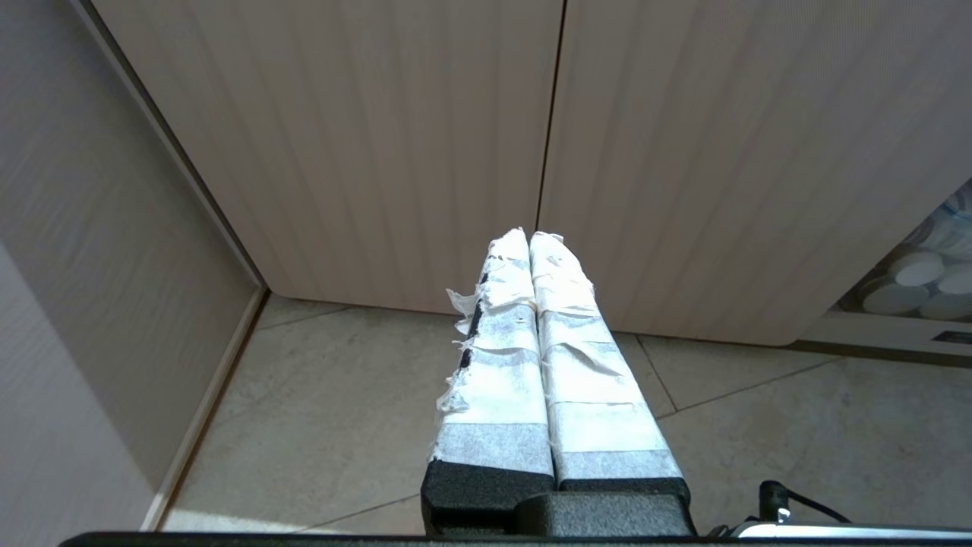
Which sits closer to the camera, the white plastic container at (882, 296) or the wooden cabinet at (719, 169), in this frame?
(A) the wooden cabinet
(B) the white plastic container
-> A
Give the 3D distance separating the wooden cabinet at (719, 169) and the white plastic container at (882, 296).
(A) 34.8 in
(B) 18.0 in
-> B
